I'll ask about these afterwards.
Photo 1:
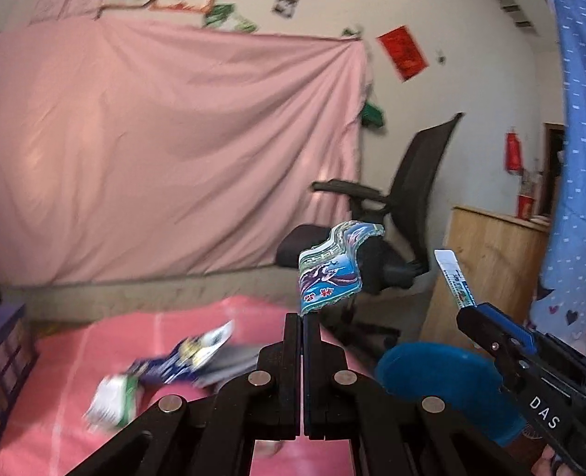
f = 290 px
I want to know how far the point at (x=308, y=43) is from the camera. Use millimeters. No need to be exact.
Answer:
1126 mm.
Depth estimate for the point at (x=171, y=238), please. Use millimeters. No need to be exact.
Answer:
1103 mm.
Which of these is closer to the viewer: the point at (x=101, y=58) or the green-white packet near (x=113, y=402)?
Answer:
The green-white packet near (x=113, y=402).
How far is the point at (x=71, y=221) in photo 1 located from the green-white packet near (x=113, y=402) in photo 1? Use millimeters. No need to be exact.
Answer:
1034 mm.
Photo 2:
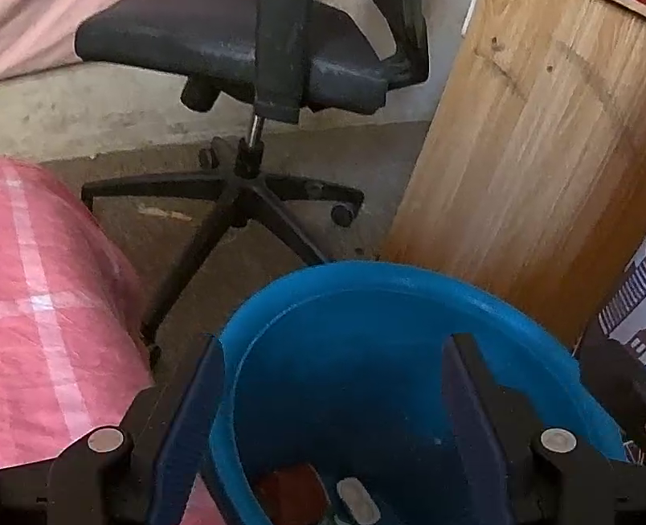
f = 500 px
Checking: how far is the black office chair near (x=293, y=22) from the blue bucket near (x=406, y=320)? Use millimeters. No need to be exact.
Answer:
327 mm.
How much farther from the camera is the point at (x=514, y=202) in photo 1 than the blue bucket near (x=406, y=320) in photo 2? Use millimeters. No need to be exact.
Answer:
1962 mm.
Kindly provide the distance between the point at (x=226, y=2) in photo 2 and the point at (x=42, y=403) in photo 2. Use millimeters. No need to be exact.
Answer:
691 mm.
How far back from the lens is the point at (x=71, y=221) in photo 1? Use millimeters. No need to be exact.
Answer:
890 mm.
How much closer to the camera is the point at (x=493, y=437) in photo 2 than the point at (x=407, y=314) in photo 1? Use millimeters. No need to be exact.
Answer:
1460 mm.
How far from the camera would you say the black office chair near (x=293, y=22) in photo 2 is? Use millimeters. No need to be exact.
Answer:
475 mm.
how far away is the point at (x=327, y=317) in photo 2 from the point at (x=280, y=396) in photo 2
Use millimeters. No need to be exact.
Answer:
76 mm.
